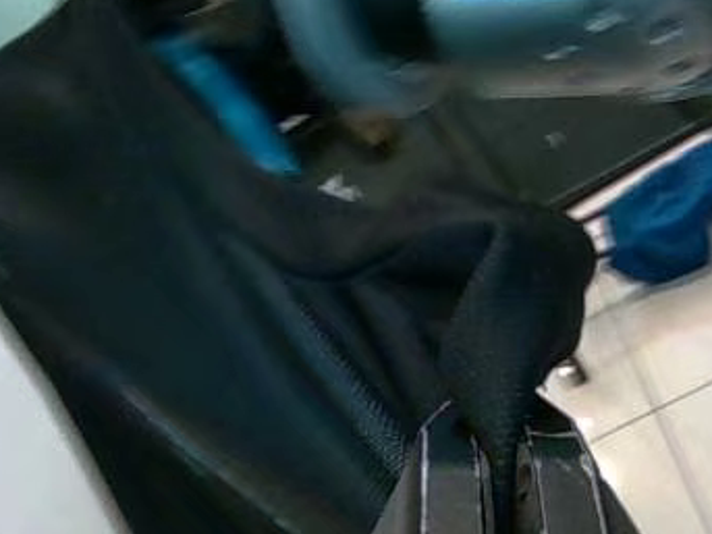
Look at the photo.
> the surface at (617, 28) further than 310 mm from cam
no
> In this picture, how far from the camera is the surface at (304, 113)?
Looking through the camera, the surface at (304, 113) is about 217 mm away.
> Give the depth of the surface at (656, 48) relative to the camera.
The range from the camera to the surface at (656, 48) is 166 mm.
> Distance of the surface at (488, 23) from the lens?
From where the picture was taken, the surface at (488, 23) is about 178 mm away.
> depth from camera for the surface at (517, 260)
Looking through the camera, the surface at (517, 260) is about 102 mm away.
